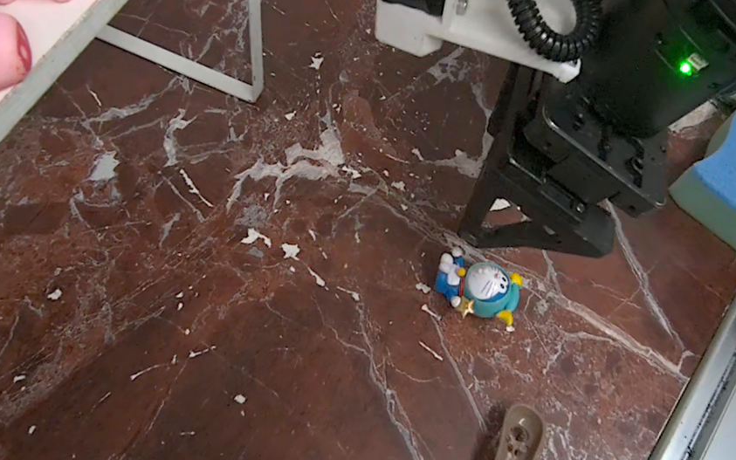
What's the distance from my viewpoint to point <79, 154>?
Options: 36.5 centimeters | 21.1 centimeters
36.5 centimeters

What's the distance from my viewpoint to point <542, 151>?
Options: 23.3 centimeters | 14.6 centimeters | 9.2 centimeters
23.3 centimeters

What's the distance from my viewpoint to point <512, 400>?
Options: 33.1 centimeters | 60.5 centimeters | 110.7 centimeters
33.1 centimeters

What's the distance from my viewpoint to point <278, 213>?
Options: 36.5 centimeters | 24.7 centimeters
36.5 centimeters

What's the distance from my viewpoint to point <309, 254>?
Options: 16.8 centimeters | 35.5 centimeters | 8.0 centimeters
35.5 centimeters

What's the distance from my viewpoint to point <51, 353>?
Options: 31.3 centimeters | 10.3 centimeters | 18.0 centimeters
31.3 centimeters

